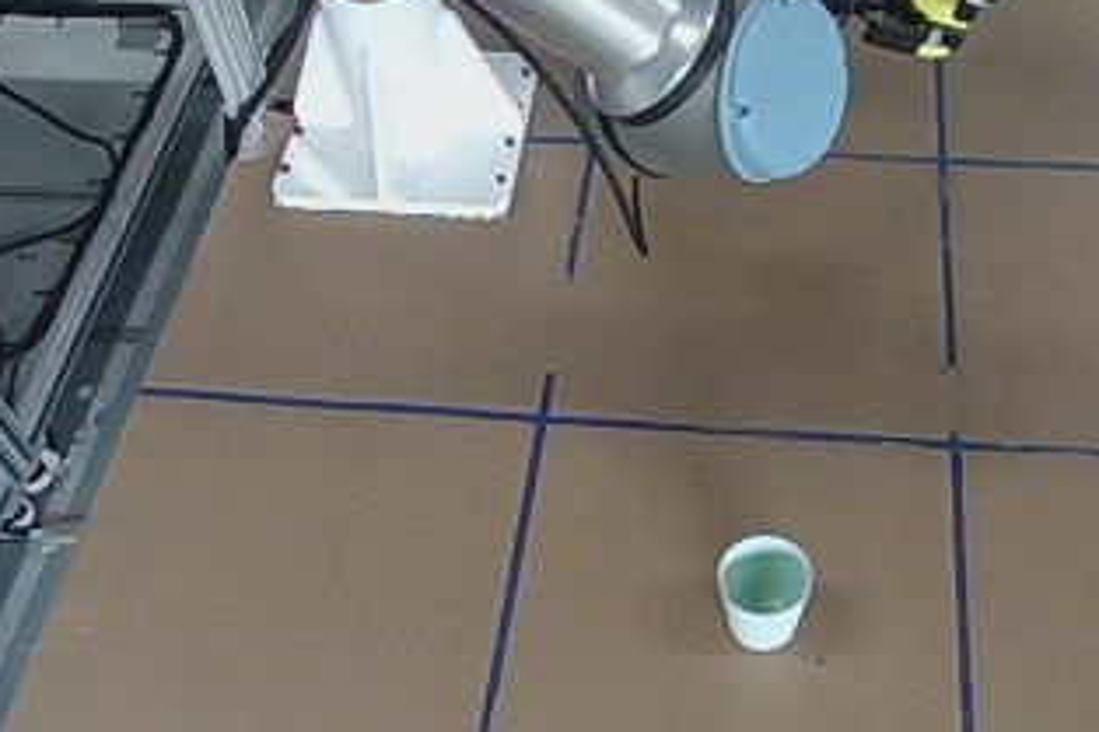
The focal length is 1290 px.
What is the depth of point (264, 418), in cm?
125.7
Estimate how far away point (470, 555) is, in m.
1.163
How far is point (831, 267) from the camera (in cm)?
136.6
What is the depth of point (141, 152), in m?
2.531
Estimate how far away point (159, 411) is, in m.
1.257
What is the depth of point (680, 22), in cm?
76.8
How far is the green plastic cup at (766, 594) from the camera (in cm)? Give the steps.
True size ≈ 10.2 cm
Edges: (766, 534), (766, 653)
Apparent size = 653 − 534 = 119 px
Distance from the camera = focal length × true size ÷ apparent size = 1290 × 10.2 ÷ 119 = 110.6 cm
